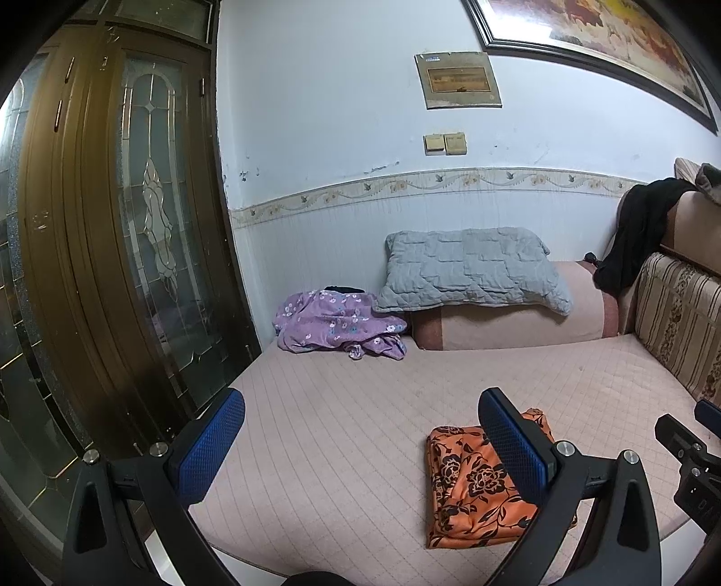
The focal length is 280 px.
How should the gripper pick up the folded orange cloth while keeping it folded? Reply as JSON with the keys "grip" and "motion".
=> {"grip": "pinch all the folded layers together", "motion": "lift slowly and keep it level"}
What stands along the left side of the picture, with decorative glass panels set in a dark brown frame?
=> A door
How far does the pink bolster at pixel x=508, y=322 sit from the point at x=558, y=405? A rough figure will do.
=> approx. 346 mm
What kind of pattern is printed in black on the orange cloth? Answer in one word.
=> Floral
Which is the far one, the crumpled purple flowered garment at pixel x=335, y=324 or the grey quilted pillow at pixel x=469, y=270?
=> the crumpled purple flowered garment
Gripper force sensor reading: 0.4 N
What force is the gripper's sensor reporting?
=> 0.4 N
